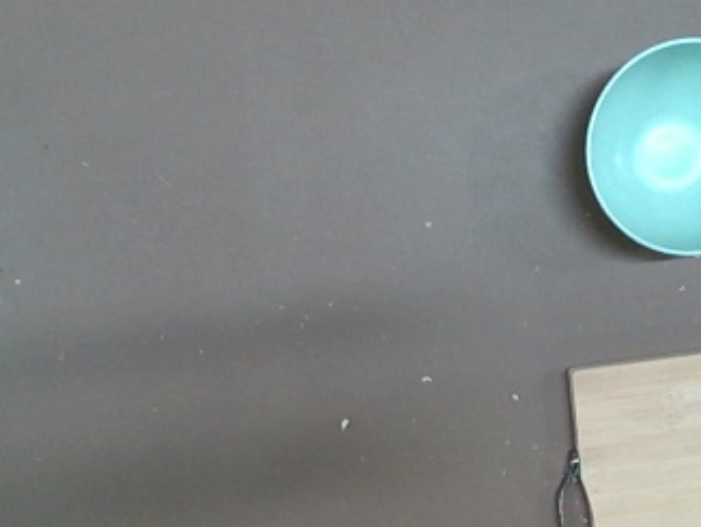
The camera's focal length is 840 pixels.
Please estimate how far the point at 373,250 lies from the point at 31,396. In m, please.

About 0.266 metres.

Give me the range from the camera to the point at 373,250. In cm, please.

About 58.1 centimetres.

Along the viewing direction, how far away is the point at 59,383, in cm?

About 61.0 centimetres.

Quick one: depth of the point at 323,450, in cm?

About 59.3 centimetres.

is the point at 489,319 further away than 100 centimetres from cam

No.

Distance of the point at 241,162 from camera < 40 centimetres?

No.

